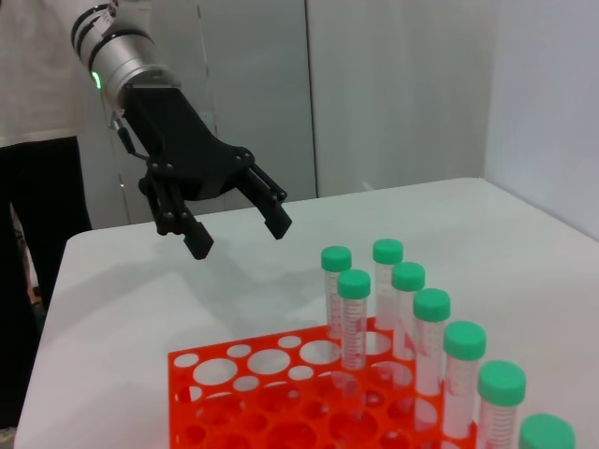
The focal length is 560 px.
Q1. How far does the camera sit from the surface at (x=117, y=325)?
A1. approximately 54.5cm

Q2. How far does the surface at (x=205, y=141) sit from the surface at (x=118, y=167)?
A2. approximately 150.7cm

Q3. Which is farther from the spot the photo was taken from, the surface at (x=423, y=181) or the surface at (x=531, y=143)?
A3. the surface at (x=423, y=181)

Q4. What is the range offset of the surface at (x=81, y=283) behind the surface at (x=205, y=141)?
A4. approximately 17.3cm

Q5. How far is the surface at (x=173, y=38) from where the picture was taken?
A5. approximately 177.9cm

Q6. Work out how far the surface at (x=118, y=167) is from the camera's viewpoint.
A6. approximately 185.4cm

